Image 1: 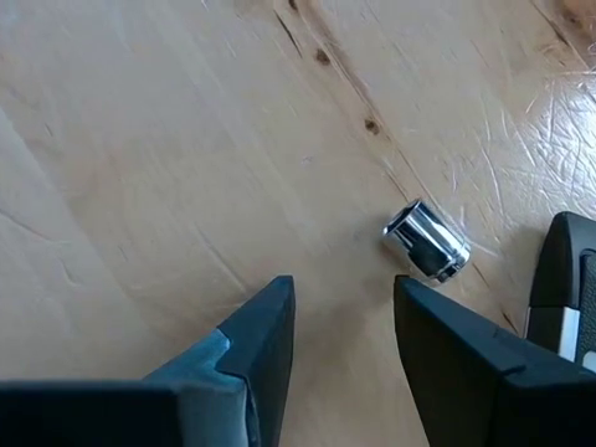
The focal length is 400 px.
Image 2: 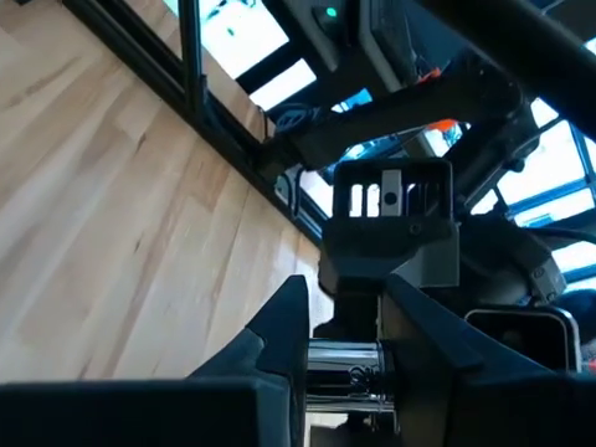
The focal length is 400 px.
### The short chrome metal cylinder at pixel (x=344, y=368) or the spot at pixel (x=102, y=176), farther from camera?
The spot at pixel (x=102, y=176)

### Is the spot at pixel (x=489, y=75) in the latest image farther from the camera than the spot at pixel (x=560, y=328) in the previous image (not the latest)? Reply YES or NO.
YES

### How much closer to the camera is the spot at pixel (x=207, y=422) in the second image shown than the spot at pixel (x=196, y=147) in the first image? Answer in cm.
7.9 centimetres

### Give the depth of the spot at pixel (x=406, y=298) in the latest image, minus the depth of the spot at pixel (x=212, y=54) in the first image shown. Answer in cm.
-3.3 centimetres

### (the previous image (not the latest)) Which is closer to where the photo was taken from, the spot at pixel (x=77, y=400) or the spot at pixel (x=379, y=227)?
The spot at pixel (x=77, y=400)

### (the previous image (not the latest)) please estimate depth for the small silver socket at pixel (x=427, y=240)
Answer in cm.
11.3 centimetres

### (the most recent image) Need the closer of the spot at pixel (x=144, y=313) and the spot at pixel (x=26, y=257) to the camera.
The spot at pixel (x=26, y=257)

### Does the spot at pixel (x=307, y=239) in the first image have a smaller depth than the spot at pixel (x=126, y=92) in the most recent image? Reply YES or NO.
YES

